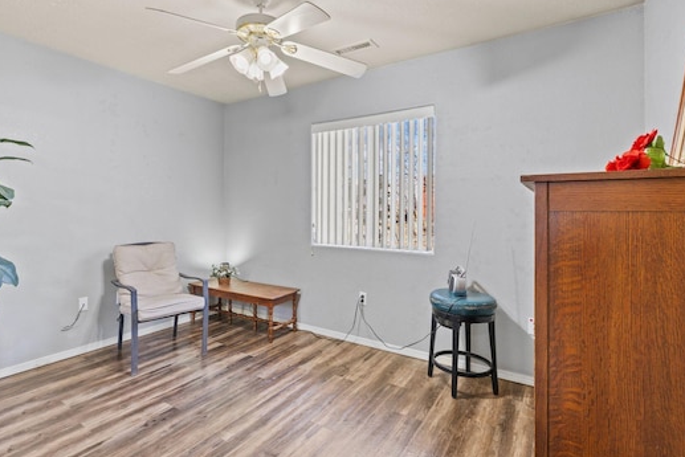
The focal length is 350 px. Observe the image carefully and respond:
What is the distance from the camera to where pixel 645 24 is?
228 centimetres

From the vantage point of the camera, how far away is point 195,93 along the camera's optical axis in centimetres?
391

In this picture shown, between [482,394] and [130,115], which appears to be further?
[130,115]

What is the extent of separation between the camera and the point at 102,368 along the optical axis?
278 cm

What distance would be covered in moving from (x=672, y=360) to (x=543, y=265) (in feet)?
0.98

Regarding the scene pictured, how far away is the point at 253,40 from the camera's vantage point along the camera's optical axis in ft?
6.64

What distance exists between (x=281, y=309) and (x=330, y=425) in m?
1.85

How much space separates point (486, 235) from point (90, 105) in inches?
143

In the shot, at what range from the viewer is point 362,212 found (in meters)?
3.46

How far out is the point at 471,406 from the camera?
2.43 m

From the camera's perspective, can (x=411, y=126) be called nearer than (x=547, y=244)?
No

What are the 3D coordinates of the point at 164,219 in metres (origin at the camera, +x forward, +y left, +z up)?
(3.73, 1.94, 0.11)

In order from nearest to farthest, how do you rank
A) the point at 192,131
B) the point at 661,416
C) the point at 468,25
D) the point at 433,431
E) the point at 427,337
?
1. the point at 661,416
2. the point at 433,431
3. the point at 468,25
4. the point at 427,337
5. the point at 192,131

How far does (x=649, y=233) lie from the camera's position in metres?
0.84

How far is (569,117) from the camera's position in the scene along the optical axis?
257cm

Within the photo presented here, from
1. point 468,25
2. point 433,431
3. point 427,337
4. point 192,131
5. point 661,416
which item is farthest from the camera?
point 192,131

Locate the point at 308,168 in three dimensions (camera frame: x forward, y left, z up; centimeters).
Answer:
(375, 39, 65)

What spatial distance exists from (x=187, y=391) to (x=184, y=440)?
1.84 feet

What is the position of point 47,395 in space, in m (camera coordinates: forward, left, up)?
(2.35, 2.04, -1.14)

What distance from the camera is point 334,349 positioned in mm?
3329

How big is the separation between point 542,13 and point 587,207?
7.22 ft

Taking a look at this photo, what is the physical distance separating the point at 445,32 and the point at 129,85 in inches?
117

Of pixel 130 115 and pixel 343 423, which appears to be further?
pixel 130 115
